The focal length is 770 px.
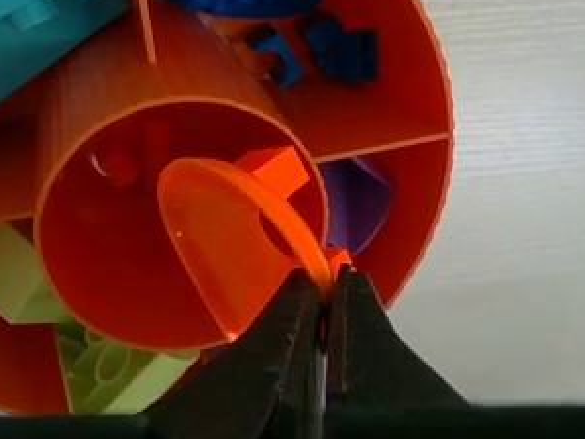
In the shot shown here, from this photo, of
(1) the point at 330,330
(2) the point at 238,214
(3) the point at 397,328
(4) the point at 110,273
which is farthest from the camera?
(3) the point at 397,328

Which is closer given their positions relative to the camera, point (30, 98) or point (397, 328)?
point (30, 98)

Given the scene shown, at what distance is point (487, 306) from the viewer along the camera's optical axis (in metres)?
0.358

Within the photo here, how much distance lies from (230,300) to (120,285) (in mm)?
32

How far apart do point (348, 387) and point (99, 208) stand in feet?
0.464

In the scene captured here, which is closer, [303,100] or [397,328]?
[303,100]

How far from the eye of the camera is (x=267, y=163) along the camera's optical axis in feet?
0.502

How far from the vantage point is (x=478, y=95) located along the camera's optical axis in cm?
30.7

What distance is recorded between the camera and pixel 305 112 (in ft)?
0.723

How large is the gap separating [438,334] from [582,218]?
86 mm

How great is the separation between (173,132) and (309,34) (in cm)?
5.0

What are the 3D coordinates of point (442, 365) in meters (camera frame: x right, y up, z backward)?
(0.072, -0.070, -0.367)

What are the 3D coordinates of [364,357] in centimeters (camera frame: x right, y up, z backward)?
(0.9, -1.7, -9.8)

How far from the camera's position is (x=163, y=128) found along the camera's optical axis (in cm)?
23.4

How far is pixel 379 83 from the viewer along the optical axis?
0.751ft

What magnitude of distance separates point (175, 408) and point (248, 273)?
0.086 meters

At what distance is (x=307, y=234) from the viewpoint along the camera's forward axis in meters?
0.143

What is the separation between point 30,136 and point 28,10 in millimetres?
55

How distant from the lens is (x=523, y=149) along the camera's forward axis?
32.5 centimetres

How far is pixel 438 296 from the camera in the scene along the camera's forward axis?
347 millimetres

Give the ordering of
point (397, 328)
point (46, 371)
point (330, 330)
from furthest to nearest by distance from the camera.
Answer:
1. point (397, 328)
2. point (46, 371)
3. point (330, 330)

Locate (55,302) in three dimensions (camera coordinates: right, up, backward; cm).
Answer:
(-5.9, -2.1, -20.0)

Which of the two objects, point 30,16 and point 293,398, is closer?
point 293,398
